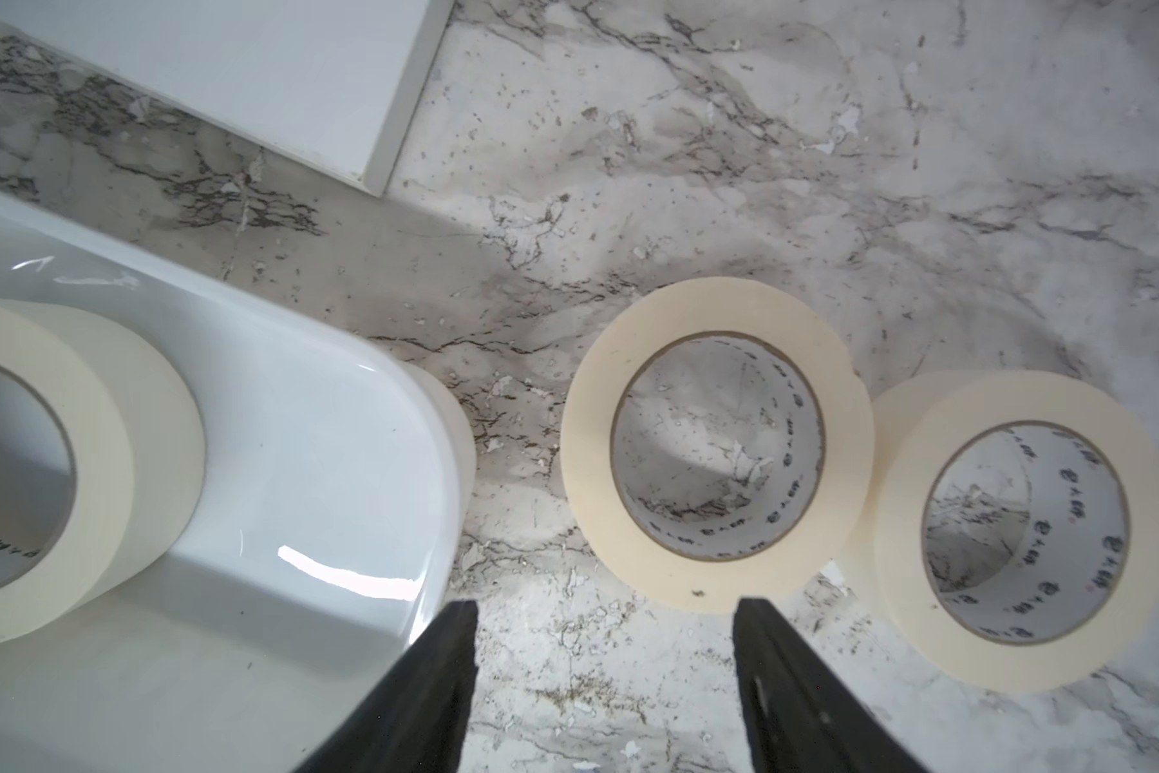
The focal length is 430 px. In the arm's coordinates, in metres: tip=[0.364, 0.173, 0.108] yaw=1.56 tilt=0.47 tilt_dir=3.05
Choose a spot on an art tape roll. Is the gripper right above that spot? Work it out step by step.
Art tape roll: pixel (87, 422)
Where the gripper would land: (588, 535)
Offset right in the image ~ -0.171 m
Offset up in the image ~ 0.038 m
Image right, in the arm's axes = (cos(yaw), sin(yaw)) = (cos(1.56), sin(1.56)) = (0.011, 1.000)
Image up, in the arm's axes = (-sin(yaw), cos(yaw)) = (-1.000, 0.011)
Move = offset right * image right + offset up * image up = -0.171 * (0.011, 1.000) + 0.038 * (-1.000, 0.011) = (-0.040, -0.171) m
Target = tip + move = (0.364, 0.173) + (-0.040, -0.171) = (0.324, 0.002) m
Length of the move = sqrt((-0.040)**2 + (-0.171)**2) = 0.176 m
Lined up (within 0.02 m)? 0.176 >= 0.02, so no
